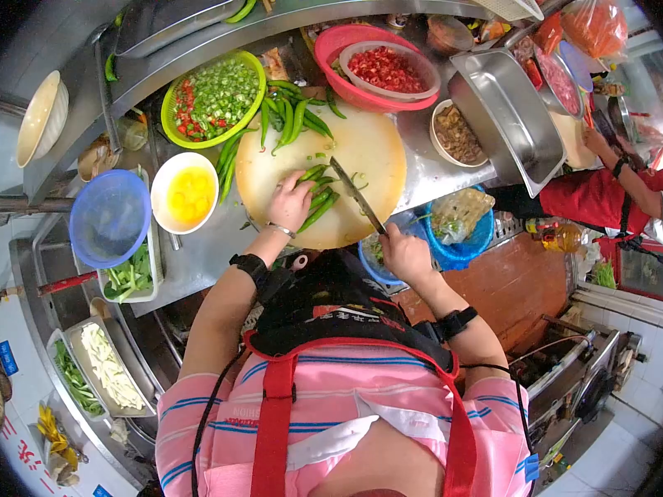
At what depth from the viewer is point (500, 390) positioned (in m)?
0.239

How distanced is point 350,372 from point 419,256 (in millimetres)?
249

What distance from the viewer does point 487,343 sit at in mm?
332

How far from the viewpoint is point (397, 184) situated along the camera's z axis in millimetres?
522

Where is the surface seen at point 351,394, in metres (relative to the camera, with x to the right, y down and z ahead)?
(0.017, 0.134, 0.205)

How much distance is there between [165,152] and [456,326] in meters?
0.739

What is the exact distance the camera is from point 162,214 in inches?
18.54

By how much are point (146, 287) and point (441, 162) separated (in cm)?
76.8

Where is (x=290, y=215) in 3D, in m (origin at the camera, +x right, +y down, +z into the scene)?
(-0.072, -0.058, 0.444)

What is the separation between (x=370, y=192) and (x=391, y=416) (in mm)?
433

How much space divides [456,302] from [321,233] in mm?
297

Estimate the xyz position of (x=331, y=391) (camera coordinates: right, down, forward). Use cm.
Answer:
(-0.1, 13.2, 21.0)

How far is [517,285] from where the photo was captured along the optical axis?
1451 mm

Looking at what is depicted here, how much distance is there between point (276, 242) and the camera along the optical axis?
0.429 metres

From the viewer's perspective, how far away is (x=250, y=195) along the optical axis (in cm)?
50.9

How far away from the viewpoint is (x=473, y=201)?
3.319 feet

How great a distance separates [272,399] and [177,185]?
50.4cm

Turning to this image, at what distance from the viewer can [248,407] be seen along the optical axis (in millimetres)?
182
